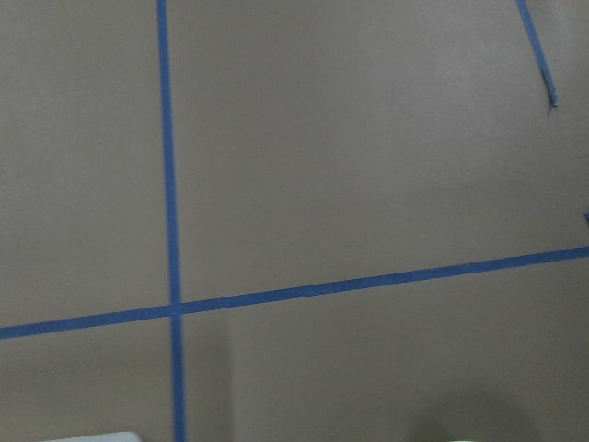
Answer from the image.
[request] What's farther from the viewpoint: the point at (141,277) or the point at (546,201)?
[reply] The point at (546,201).
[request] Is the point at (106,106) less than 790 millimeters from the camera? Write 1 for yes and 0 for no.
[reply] 1
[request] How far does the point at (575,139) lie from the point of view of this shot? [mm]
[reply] 424 millimeters.
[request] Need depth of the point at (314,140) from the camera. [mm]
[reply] 397 millimeters.
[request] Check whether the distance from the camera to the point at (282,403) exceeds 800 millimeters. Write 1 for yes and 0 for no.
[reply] 0
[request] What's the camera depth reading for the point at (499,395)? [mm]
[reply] 353 millimeters.
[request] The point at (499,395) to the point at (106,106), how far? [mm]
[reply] 421 millimeters.
